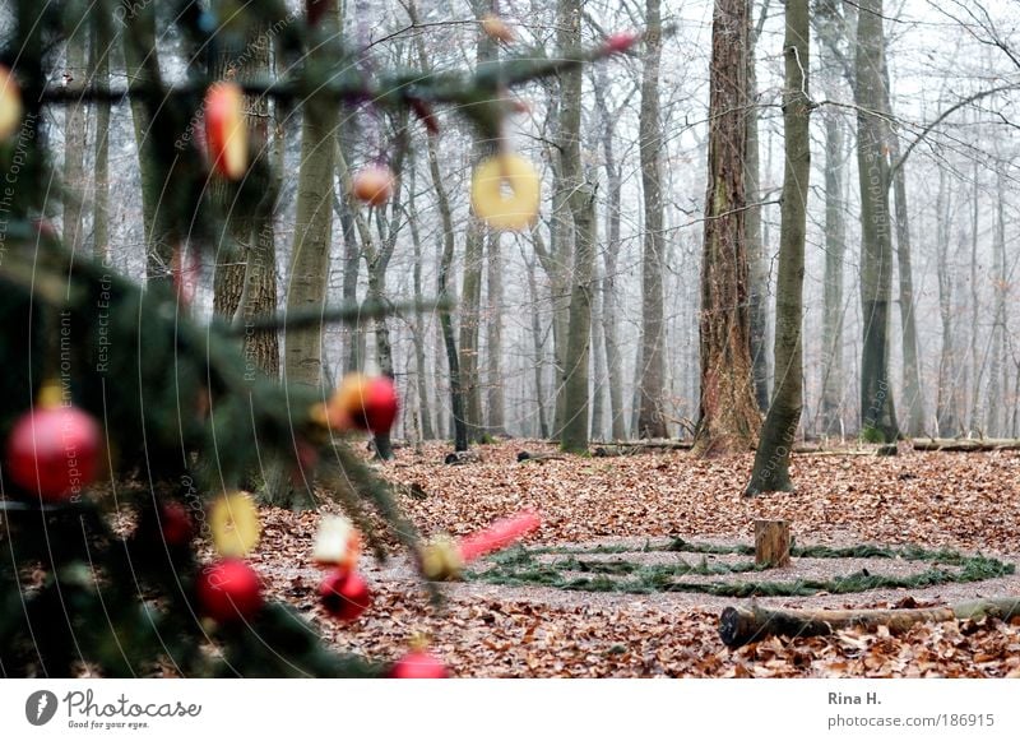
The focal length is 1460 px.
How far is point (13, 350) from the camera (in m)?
1.135
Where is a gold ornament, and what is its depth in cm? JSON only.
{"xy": [497, 195], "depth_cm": 143.8}
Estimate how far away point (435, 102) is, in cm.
133.6
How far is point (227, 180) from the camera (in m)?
1.297
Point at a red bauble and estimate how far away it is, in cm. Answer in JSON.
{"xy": [230, 591], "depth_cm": 120.5}
